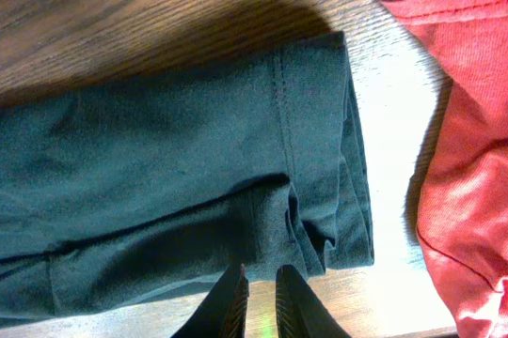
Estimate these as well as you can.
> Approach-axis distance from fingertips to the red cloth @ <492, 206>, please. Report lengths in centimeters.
4.8 cm
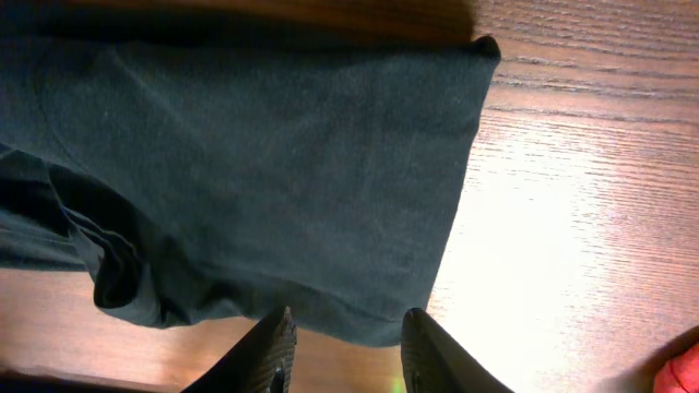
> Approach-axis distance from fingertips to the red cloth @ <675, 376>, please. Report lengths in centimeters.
9.1 cm
